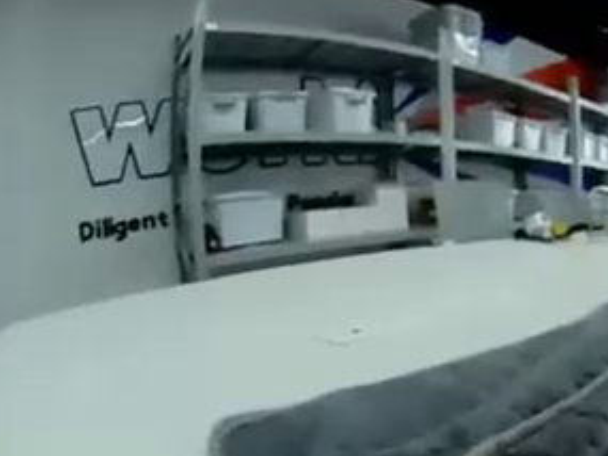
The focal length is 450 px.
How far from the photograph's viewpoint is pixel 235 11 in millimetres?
2739

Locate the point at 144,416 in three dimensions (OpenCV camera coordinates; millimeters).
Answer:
(-126, 127, 301)

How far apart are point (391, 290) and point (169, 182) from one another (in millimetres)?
2161

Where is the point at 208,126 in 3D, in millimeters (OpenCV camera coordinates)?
(-498, -515, 2222)

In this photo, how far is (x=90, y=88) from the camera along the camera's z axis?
2351 millimetres

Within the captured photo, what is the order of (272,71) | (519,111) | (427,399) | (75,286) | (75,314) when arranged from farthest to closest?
(519,111) → (272,71) → (75,286) → (75,314) → (427,399)

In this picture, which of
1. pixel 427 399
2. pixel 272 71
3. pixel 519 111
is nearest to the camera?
pixel 427 399

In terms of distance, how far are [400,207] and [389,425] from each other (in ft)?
8.567

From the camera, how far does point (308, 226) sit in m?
2.496

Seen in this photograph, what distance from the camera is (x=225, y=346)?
45.8 centimetres

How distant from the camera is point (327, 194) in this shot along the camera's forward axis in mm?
3027

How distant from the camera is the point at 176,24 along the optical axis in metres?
2.567

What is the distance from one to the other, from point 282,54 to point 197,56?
714 mm

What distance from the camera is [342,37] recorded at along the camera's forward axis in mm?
2395

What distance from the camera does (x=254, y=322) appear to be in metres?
0.544

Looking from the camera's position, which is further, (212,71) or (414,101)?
(414,101)

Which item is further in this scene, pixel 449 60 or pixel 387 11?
pixel 387 11

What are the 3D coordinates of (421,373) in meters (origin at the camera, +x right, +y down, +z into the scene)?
(0.086, 0.109, 0.318)

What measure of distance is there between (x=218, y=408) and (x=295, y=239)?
2.333 m

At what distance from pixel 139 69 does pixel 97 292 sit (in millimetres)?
1277

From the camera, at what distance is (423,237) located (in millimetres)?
2566

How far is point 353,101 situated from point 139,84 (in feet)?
4.118
